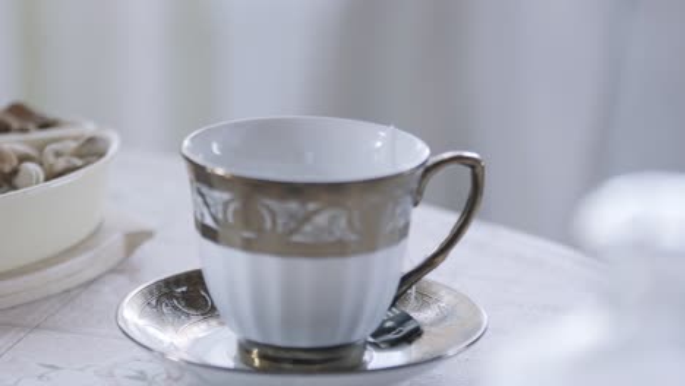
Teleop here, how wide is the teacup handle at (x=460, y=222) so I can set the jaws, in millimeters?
about 22 mm
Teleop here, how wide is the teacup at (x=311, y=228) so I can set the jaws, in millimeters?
about 89 mm
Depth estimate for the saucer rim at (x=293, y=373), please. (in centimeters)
about 59.3 cm
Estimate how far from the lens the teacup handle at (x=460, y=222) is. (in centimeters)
about 65.3 cm
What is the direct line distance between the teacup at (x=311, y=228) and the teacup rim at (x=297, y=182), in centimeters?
about 1.8 cm
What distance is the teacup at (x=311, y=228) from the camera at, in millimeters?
about 599 mm
